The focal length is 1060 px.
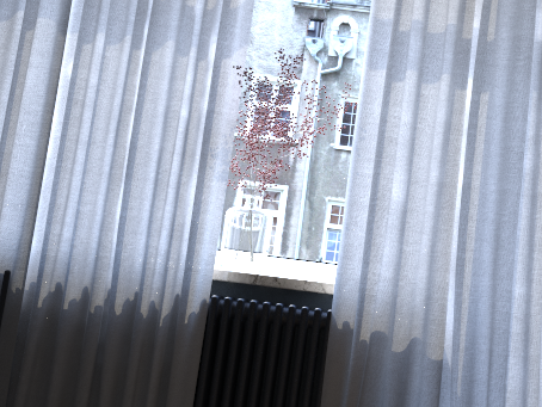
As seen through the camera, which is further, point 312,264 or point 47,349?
point 312,264

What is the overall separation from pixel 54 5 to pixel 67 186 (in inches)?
27.1

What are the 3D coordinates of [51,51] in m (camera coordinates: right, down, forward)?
(-0.80, -0.56, 3.96)

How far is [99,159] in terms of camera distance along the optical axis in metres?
3.87

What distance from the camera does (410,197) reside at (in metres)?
3.72

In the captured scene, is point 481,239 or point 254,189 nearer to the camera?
point 481,239

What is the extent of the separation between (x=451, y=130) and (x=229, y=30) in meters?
0.88

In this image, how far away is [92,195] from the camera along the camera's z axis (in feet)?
12.7

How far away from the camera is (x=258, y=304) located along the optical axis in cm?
387

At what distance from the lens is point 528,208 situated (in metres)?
3.69

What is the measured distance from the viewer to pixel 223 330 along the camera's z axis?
3817 millimetres

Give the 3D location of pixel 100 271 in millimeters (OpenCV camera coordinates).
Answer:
(-587, 233, 3813)

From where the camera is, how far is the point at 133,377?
12.4 ft

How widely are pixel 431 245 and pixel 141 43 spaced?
1.27 meters

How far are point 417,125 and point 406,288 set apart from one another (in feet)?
1.89

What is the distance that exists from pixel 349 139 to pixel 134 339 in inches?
44.8

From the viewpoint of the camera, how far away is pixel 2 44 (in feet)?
13.0

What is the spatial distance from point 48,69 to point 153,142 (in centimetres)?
48

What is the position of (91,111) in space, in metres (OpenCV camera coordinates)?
(-0.65, -0.34, 3.91)

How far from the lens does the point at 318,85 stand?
166 inches
